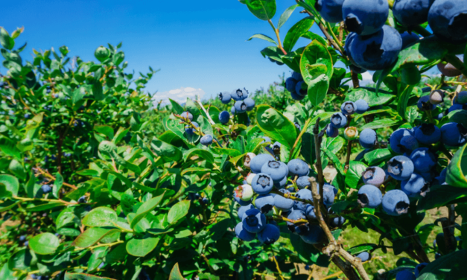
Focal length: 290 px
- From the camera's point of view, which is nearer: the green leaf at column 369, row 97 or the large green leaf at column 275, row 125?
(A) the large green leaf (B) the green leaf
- A
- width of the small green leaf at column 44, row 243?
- 0.024 metres
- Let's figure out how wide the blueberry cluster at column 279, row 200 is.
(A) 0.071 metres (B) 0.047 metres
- A
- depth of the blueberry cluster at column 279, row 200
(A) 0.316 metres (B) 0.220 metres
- B
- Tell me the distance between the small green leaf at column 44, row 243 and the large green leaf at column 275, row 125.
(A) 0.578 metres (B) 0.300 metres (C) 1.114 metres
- B
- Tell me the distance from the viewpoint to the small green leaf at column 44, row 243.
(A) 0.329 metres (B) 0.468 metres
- A
